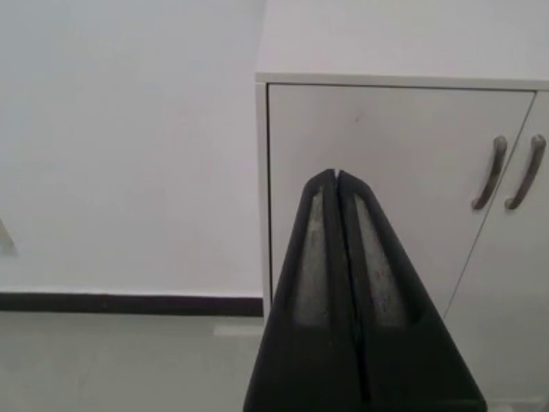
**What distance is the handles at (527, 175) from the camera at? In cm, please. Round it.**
It's roughly 42 centimeters from the lens.

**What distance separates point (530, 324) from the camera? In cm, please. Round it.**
Around 59 centimeters.

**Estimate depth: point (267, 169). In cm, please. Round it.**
Estimated at 42 centimeters.

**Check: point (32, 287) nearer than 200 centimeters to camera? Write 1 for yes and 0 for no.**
1

